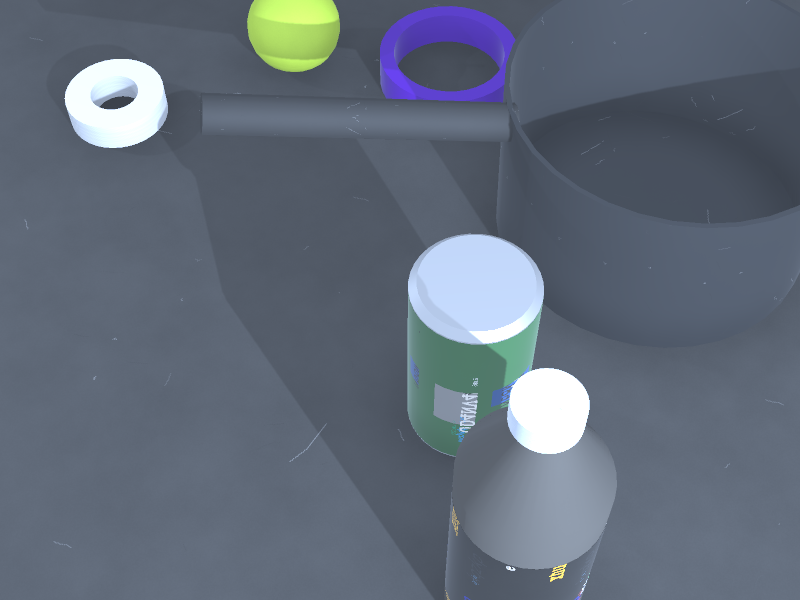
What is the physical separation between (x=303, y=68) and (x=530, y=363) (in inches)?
12.28

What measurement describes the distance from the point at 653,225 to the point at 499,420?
6.93 inches

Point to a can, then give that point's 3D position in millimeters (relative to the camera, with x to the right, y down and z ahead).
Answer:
[468, 333], at (32, 16, 538)

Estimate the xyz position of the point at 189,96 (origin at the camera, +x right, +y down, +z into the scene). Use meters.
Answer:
(-0.146, -0.142, 0.800)

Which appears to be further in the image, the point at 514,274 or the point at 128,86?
the point at 128,86

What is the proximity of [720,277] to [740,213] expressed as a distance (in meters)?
0.128

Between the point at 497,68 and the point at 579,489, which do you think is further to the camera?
the point at 497,68

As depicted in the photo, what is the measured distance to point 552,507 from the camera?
45.1cm

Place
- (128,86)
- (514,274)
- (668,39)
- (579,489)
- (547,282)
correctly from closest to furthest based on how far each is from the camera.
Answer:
1. (579,489)
2. (514,274)
3. (547,282)
4. (668,39)
5. (128,86)

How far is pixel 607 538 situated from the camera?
0.607 metres

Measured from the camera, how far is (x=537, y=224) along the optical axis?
64.8cm

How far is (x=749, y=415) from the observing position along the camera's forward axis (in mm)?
650

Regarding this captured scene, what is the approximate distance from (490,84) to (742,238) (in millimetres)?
242

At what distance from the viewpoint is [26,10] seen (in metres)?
0.852

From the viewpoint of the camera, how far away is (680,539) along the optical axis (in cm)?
60.7

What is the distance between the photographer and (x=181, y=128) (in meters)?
0.782

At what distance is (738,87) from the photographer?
0.740 m

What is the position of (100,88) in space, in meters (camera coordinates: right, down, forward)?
(-0.205, -0.145, 0.786)
